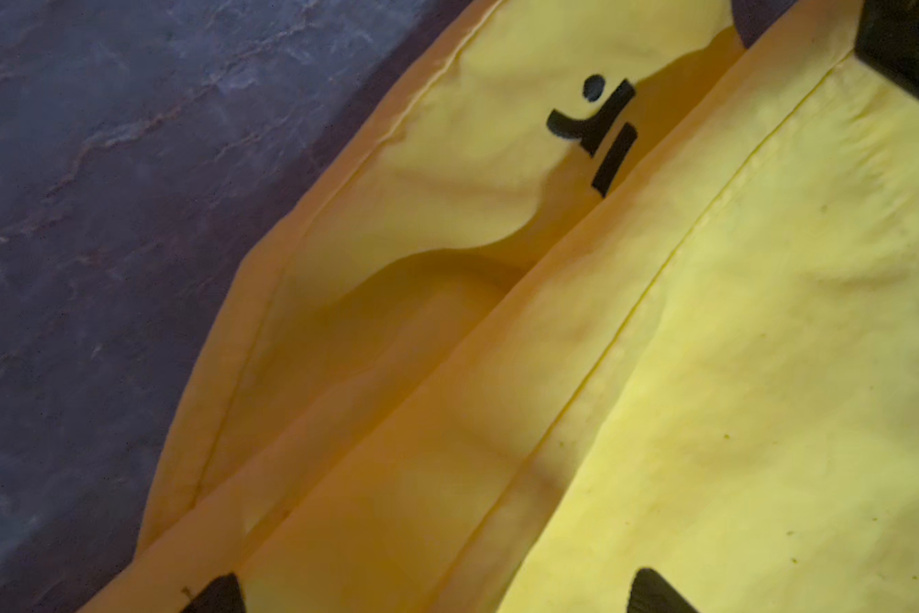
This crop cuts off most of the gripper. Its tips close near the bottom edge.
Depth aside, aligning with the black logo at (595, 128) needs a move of 0.05 meters right and 0.08 meters up.
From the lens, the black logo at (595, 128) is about 0.13 meters away.
